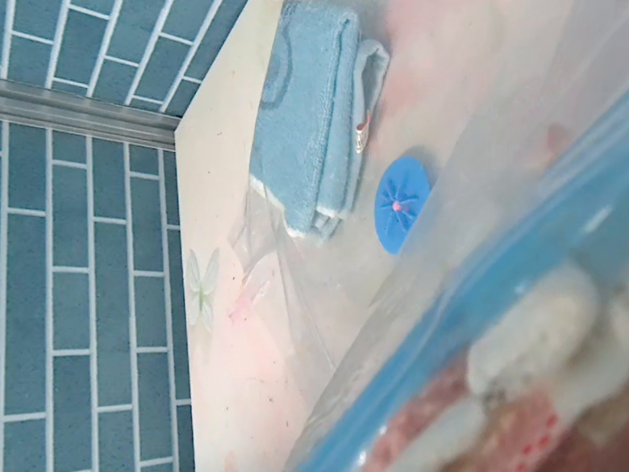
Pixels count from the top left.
[request] What is the distance between the camera and point x=217, y=358?
[reply] 591 millimeters.
[request] Of point x=397, y=218 and point x=173, y=246, which has the smaller depth?
[reply] Point x=397, y=218.
[request] Determine whether point x=67, y=189 is located at a distance greater than 300 millimeters from the camera.
[reply] Yes.
[request] Looking at this photo, what's the depth of point x=167, y=9?
[reply] 639 millimeters.
[request] What depth does the camera see point x=64, y=219 at?
[reply] 724 millimeters.
[request] Point x=47, y=406 — depth?
[reply] 644 millimeters.
